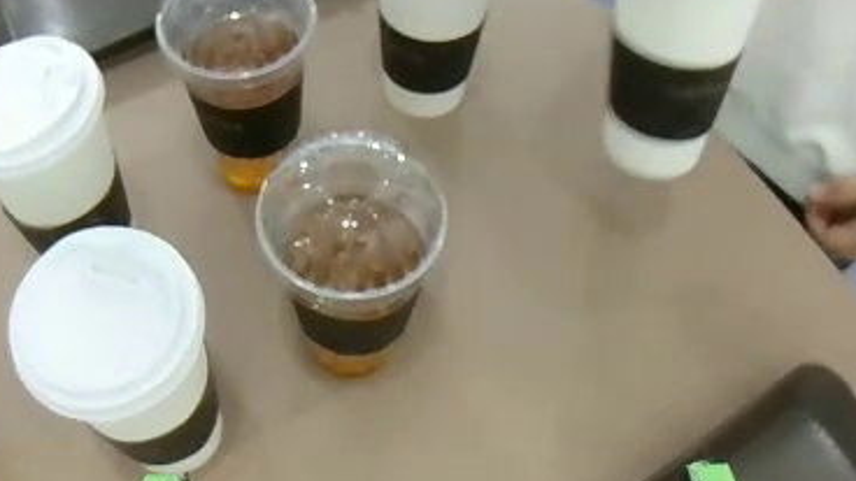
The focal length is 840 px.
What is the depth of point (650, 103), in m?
0.478
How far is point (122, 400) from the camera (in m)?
0.326
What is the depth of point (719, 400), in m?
0.526
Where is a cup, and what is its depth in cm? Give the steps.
Pixel: (352, 219)
Endpoints: (284, 285), (444, 205)
Span in the image = √((444 - 284)² + (285 - 205)²) = 179 px
Real span ≈ 8.4 cm
Distance from the camera = focal length × real span / span in the image = 840 × 8.4 / 179 = 39.4 cm
